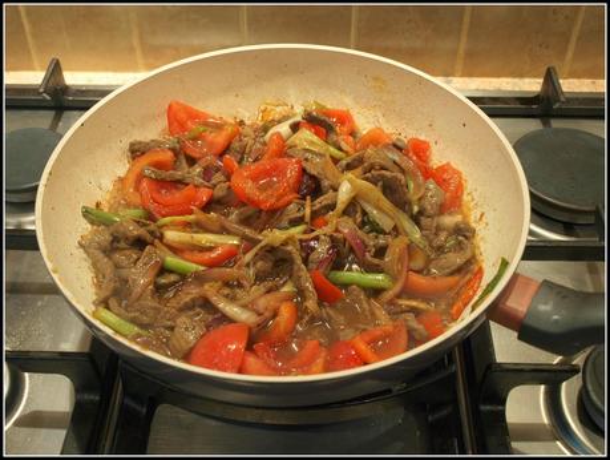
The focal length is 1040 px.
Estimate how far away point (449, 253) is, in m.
0.578
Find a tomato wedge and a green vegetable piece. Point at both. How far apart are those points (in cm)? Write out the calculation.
Tomato wedge: pixel (269, 182), depth ~ 59.2 cm
Green vegetable piece: pixel (362, 279), depth ~ 55.8 cm
Offset in the image plane ~ 7.4 cm
Depth offset = 59.2 - 55.8 = 3.4 cm
Total distance = sqrt(offset in the image plane**2 + depth offset**2) = sqrt(7.4**2 + 3.4**2) = 8.1 cm
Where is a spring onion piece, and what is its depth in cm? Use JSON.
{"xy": [388, 210], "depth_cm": 58.3}
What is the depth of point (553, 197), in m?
0.626
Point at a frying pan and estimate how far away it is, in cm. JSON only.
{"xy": [243, 96], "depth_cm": 64.9}
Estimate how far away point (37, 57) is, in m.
0.730
